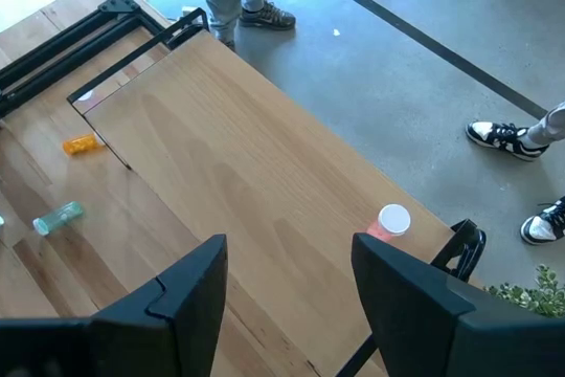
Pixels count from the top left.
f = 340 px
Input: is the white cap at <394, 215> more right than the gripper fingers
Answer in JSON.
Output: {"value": true}
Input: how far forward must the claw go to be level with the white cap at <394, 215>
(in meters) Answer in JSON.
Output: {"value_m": 0.171}
